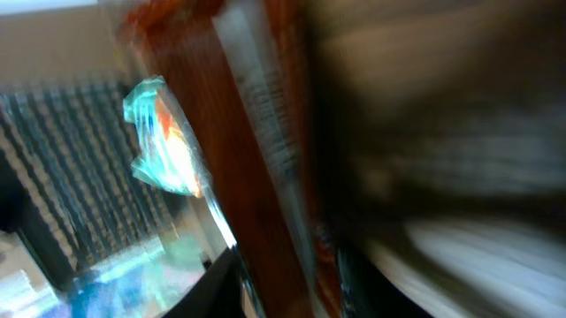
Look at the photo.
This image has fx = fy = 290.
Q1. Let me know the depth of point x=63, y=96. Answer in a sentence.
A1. Point x=63, y=96 is at a depth of 457 mm.

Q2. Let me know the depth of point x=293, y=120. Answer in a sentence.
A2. Point x=293, y=120 is at a depth of 96 mm.

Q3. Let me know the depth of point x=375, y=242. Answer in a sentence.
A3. Point x=375, y=242 is at a depth of 92 mm.

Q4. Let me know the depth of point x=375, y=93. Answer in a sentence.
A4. Point x=375, y=93 is at a depth of 70 mm.

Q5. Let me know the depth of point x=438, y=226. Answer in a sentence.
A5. Point x=438, y=226 is at a depth of 69 mm.

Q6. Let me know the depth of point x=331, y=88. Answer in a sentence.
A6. Point x=331, y=88 is at a depth of 84 mm.

